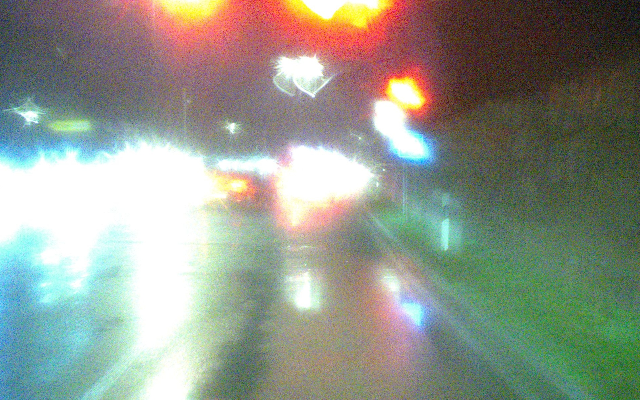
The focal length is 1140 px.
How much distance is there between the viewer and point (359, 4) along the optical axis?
93.2 ft

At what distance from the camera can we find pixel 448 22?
28.4m

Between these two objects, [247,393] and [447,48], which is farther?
[447,48]

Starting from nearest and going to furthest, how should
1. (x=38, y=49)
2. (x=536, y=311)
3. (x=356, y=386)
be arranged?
1. (x=356, y=386)
2. (x=536, y=311)
3. (x=38, y=49)

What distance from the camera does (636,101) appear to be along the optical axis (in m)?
10.9

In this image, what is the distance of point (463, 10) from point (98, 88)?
1465 centimetres

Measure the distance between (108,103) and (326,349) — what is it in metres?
29.3

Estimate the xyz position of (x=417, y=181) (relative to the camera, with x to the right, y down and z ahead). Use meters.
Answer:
(2.50, -0.36, 28.70)

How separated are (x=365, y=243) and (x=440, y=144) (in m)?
3.10

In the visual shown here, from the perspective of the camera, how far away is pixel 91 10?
37.7 meters

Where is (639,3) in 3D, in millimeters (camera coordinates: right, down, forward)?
(6686, -3967, 23741)

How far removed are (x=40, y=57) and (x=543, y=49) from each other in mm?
16247

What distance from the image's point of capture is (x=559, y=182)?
14.1m

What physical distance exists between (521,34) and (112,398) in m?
27.0

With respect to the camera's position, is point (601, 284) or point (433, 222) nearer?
point (601, 284)

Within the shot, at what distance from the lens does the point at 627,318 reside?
10132 millimetres

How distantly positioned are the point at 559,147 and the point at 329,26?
587 inches

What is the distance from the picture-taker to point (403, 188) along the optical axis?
2874 centimetres

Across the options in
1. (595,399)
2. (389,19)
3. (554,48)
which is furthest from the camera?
(554,48)

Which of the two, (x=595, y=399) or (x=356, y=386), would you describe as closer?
(x=595, y=399)

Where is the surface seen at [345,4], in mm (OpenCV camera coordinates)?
(676, -4709, 28348)

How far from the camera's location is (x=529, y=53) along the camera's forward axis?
33.3 meters

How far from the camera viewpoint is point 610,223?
443 inches
